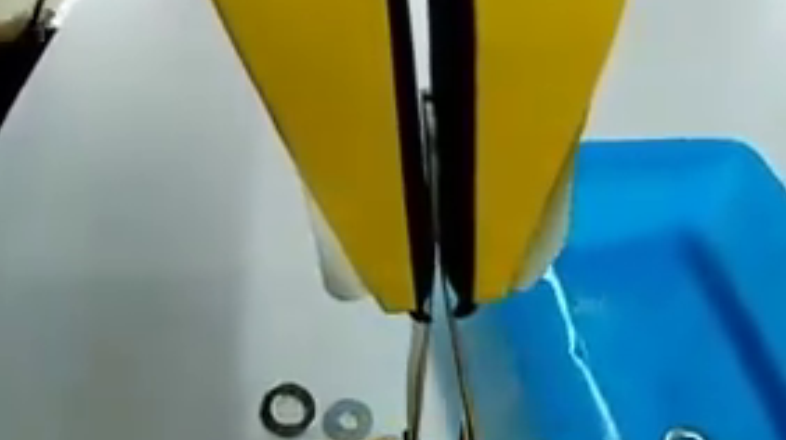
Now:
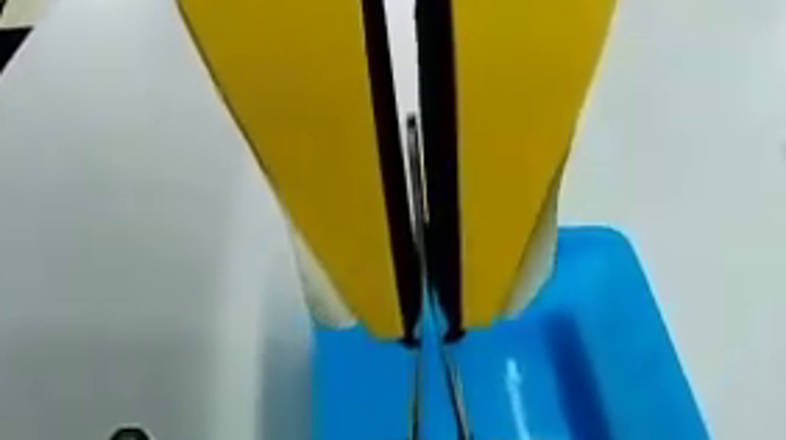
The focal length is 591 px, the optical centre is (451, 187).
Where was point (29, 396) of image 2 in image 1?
[136, 365]
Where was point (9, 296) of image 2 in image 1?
[94, 260]
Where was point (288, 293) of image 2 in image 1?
hidden
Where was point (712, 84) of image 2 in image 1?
[750, 36]
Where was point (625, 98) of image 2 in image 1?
[681, 47]
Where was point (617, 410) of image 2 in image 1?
[757, 311]
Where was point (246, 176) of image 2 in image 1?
hidden
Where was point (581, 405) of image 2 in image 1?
[720, 312]
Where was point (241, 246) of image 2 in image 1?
hidden
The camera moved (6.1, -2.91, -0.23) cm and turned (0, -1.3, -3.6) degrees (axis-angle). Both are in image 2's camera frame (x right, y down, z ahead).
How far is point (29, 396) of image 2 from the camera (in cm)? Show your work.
Same point in image 1: (136, 365)
Lens distortion: too large to triangulate
Depth by eye ≈ 18.1 cm
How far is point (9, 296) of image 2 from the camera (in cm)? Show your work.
Same point in image 1: (94, 260)
Lens distortion: too large to triangulate
Depth by eye ≈ 21.1 cm
